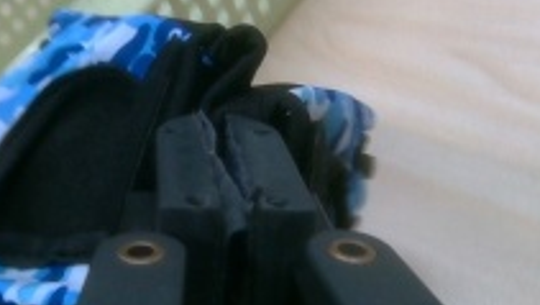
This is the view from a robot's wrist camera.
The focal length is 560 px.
what is distance of point (508, 75) to the camera
[metres] Answer: 0.261 m
What distance is point (108, 98) from the camera at? [metres] Answer: 0.122 m
From where this photo was taken, how far away is point (267, 270)? [metres] Answer: 0.078 m
Tell me the distance between the camera and point (264, 8). [metres] Answer: 0.312 m
